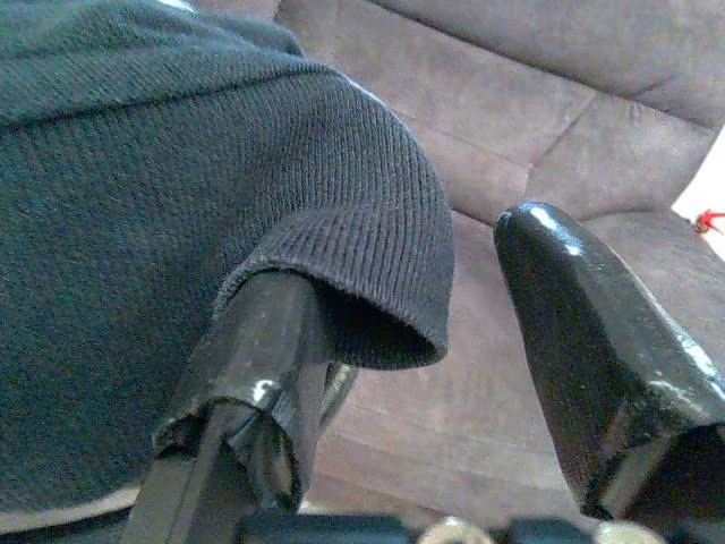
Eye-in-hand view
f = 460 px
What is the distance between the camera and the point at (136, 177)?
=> about 85 mm
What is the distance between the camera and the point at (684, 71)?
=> about 837 mm
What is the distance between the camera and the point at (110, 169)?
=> about 83 mm
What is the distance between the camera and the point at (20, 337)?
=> about 74 mm
